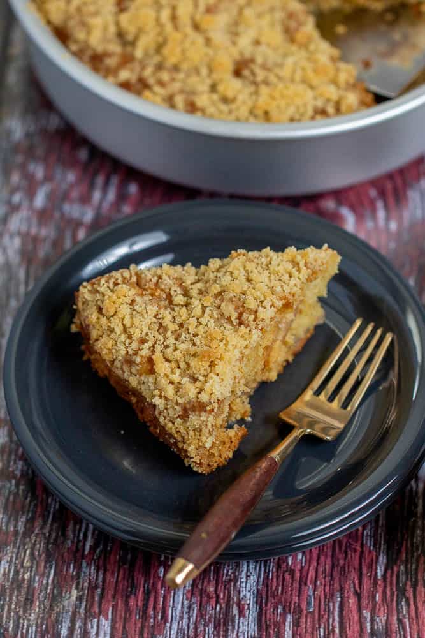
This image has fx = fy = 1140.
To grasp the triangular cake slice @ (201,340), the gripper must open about 0.082 meters.
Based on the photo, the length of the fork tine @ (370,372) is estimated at 0.040 meters.
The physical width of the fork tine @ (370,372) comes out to 0.003 meters.
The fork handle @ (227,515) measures 0.013 meters across.
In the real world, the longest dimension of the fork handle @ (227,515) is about 0.078 meters.
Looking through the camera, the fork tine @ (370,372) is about 0.516 meters away.
